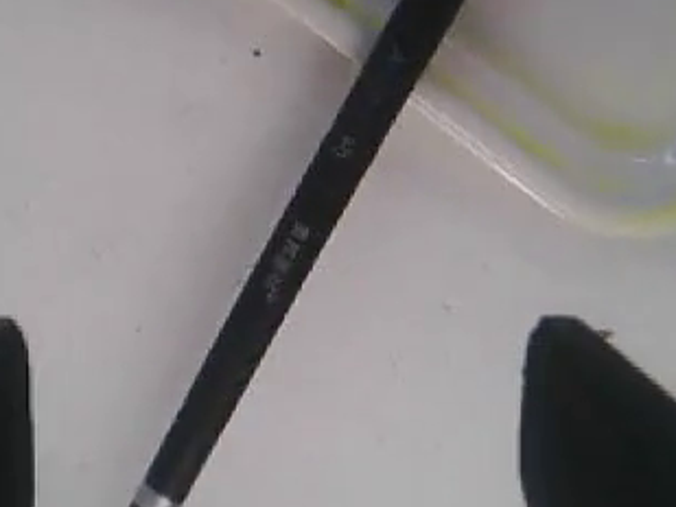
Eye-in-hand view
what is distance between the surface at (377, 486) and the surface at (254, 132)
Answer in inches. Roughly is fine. 3 inches
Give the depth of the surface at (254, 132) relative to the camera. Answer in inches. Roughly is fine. 9 inches
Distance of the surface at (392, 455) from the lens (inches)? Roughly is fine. 10 inches
